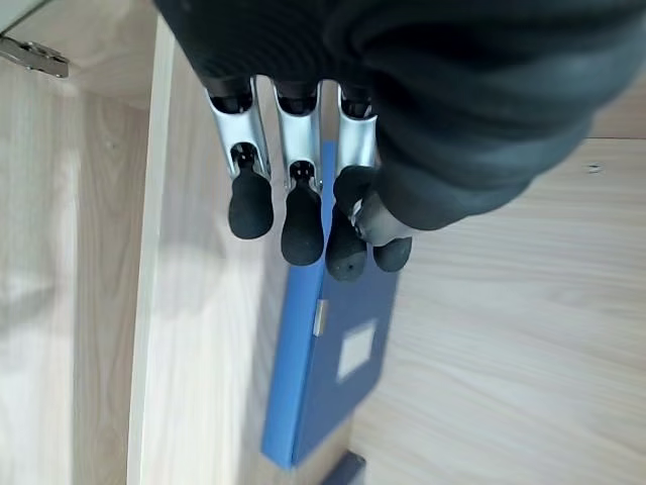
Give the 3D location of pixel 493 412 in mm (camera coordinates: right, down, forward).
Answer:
(218, 204, 422)

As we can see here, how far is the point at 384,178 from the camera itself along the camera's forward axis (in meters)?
0.079

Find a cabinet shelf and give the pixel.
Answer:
(504, 334)

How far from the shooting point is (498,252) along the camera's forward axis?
0.423 m

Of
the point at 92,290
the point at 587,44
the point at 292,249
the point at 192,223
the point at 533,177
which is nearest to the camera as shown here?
the point at 587,44

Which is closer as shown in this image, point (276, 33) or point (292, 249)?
point (276, 33)

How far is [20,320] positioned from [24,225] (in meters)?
0.124

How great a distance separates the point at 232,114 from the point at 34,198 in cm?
44.3

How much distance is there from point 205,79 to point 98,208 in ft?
1.555

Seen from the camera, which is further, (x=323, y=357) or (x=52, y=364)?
(x=52, y=364)

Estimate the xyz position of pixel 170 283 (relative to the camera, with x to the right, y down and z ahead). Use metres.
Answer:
(-0.093, 0.014, 0.184)

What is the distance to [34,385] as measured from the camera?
433 millimetres

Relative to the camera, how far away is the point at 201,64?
78 mm

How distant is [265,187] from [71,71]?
40.5 cm

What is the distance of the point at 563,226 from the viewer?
39.6cm

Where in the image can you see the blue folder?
(328, 388)

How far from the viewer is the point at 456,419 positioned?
44.1cm

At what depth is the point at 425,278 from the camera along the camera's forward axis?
0.458 meters

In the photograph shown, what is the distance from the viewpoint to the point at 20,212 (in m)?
0.387
